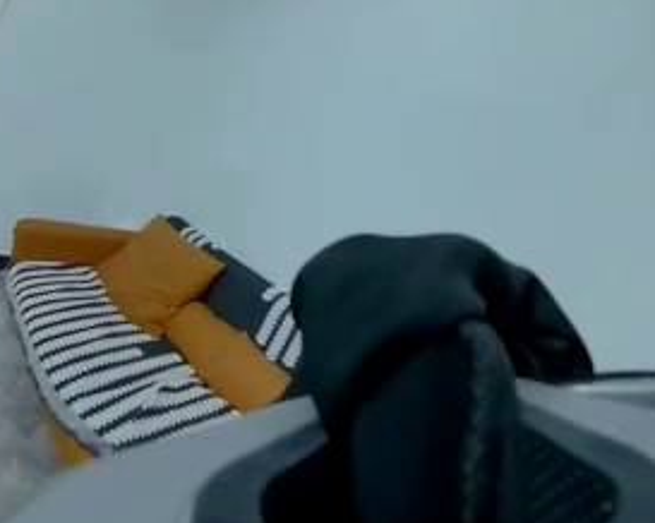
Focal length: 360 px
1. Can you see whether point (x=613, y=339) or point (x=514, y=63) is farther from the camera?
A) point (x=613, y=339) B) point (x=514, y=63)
B)
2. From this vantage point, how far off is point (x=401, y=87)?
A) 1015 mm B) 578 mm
A)
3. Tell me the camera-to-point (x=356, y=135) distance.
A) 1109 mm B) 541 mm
A)
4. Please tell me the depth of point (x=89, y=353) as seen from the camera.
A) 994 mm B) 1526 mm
A)
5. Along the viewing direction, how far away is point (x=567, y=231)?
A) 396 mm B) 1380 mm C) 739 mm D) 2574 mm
C)
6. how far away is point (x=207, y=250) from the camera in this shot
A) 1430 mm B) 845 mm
A)
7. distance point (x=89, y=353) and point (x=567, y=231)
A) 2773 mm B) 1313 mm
B)
